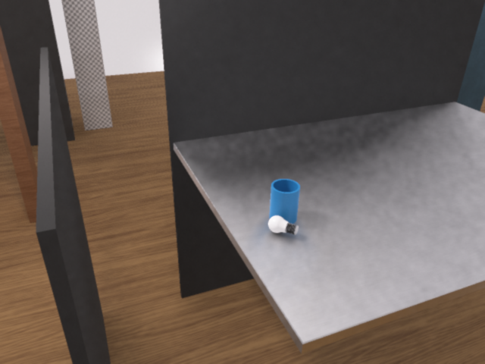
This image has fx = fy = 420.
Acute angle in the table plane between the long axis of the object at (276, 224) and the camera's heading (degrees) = 63
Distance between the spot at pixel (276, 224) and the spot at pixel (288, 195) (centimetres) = 7.8
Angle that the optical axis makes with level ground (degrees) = 30
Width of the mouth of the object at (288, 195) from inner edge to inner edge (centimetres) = 6.5
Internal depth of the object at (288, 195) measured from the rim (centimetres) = 9.4
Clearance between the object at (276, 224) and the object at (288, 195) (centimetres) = 0.7
